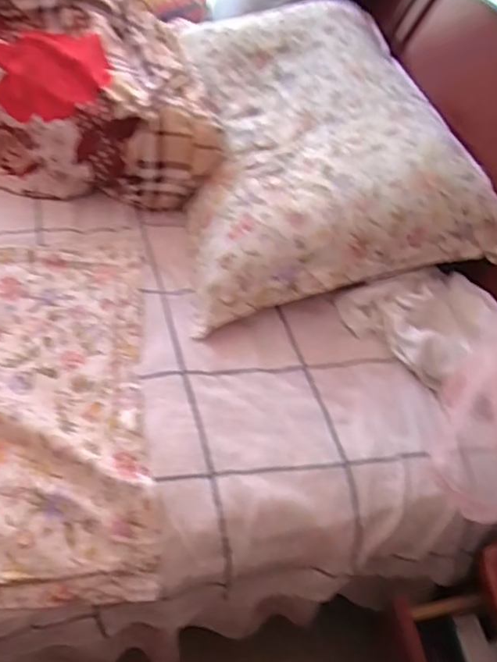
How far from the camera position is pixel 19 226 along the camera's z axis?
0.893 m

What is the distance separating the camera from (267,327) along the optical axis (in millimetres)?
788

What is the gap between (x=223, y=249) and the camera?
795 mm

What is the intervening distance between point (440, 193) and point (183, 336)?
15.88 inches

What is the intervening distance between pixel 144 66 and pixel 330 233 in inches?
18.10

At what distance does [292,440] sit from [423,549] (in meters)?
0.200

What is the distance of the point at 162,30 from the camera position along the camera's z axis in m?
1.060

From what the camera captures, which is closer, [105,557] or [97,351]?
[105,557]

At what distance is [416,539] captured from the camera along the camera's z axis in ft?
2.228

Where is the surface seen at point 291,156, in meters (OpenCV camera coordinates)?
(0.067, -0.269, 0.891)

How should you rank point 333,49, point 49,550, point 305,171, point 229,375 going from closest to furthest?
point 49,550, point 229,375, point 305,171, point 333,49

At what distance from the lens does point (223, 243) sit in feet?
2.608

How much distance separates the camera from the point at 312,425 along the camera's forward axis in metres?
0.701

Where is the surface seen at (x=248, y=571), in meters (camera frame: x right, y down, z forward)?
(0.000, 0.277, 0.672)

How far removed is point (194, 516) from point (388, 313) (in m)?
0.370

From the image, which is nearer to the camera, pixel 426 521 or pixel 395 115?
pixel 426 521

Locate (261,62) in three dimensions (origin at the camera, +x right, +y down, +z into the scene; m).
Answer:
(0.023, -0.476, 1.026)

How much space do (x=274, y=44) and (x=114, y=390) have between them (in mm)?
684

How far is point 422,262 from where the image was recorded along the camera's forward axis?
2.666 ft

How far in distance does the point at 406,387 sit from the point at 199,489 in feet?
0.971

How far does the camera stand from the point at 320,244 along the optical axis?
768mm

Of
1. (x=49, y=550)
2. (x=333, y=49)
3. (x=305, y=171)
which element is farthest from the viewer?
(x=333, y=49)

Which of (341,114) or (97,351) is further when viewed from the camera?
(341,114)
